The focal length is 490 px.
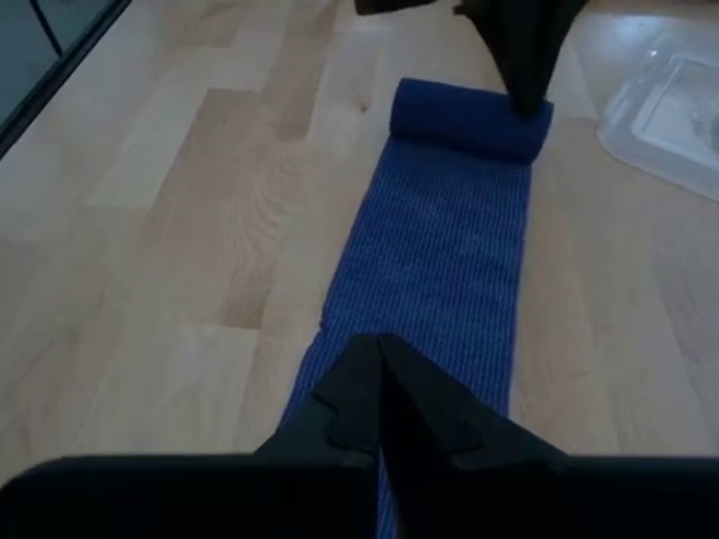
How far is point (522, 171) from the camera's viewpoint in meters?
0.34

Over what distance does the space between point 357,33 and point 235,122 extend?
170mm

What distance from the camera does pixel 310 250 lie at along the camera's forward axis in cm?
29.0

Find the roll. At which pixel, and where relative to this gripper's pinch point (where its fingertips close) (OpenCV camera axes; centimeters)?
(514, 132), offset (9.5, -10.7, 21.0)

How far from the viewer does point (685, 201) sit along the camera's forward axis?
33.1 cm

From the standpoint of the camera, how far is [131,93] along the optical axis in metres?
0.39

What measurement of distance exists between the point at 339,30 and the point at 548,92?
0.659 feet

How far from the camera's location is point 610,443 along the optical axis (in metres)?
0.23

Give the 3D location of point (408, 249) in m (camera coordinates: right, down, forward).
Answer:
(0.028, -0.012, 0.289)

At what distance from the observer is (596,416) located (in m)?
0.23

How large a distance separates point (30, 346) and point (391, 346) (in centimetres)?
22.8

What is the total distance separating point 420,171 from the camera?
333 mm

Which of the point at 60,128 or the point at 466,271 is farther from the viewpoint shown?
the point at 60,128

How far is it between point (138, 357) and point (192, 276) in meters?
0.06

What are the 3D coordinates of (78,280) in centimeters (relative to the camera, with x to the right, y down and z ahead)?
(-16.1, 0.6, 26.8)

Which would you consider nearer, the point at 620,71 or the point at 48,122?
the point at 48,122

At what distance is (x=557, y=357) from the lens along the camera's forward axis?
0.25 metres

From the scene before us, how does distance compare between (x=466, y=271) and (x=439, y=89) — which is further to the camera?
(x=439, y=89)
